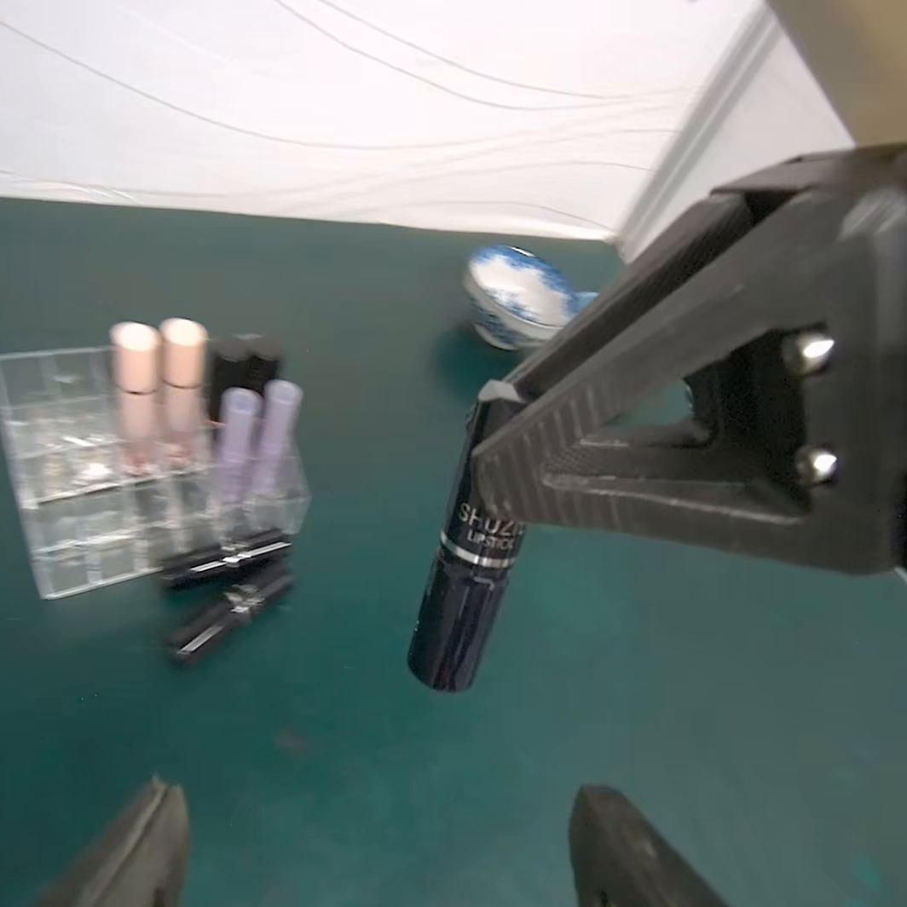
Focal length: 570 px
In the wrist camera view, aligning the jaws with the black tube seen at (476, 551) takes a move of 1 inch to the right and 1 inch up.
In the photo, the purple tube seen at (283, 395) is found to the left of the gripper.
The purple tube seen at (283, 395) lies at roughly 12 inches from the camera.
